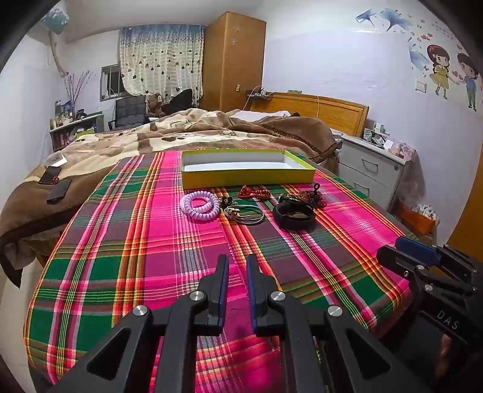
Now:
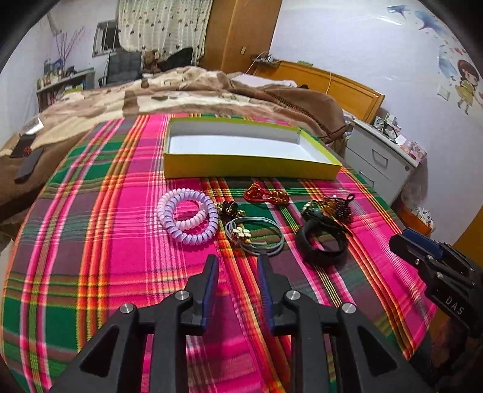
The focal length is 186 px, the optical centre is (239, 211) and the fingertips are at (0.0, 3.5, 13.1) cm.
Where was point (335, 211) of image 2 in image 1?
[307, 200]
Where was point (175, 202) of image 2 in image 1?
[191, 199]
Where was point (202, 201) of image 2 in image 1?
[209, 197]
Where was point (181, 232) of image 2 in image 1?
[195, 212]
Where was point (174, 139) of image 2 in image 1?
[186, 166]
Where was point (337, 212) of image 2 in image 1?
[309, 200]
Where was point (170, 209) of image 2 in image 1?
[188, 202]
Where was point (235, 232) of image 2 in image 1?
[229, 209]
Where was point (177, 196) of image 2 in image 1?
[192, 195]
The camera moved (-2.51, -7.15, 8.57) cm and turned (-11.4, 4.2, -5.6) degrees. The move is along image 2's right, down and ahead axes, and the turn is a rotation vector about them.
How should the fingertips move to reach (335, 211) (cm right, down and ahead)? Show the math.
Match in image 1: (307, 200)
Lens distortion: small
With the camera's turn undone = (307, 200) rotated by (11.4, -4.2, 5.6) degrees = (296, 169)
Shift in y = 169 - 211 = -42 px
Pixels from centre = 169 - 211 = -42 px
Depth = (focal length · move down - pixels from centre · move ahead) / shift = (186 · (-7.15) - (-42) · 8.57) / (-42) = (-1329.9 - (-359.94)) / (-42) = -969.96 / (-42) = 23.1 cm
Right of the camera ≈ 13.1 cm
Down from the camera ≈ 0.0 cm
From the fingertips = (right, down, depth) - fingertips = (13.1, 0.0, 23.1) - (0.0, 3.5, 13.1) = (13.1, -3.5, 10.0) cm
Between the fingers? no
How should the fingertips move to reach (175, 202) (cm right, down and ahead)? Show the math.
Match in image 1: (191, 199)
Lens distortion: small
With the camera's turn undone = (191, 199) rotated by (11.4, -4.2, 5.6) degrees = (177, 154)
Shift in y = 154 - 202 = -48 px
Pixels from centre = 154 - 211 = -57 px
Depth = (focal length · move down - pixels from centre · move ahead) / shift = (186 · (-7.15) - (-57) · 8.57) / (-48) = (-1329.9 - (-488.49)) / (-48) = -841.41 / (-48) = 17.5 cm
Right of the camera ≈ -6.3 cm
Down from the camera ≈ -0.9 cm
From the fingertips = (right, down, depth) - fingertips = (-6.3, -0.9, 17.5) - (0.0, 3.5, 13.1) = (-6.3, -4.4, 4.4) cm
Between the fingers? no
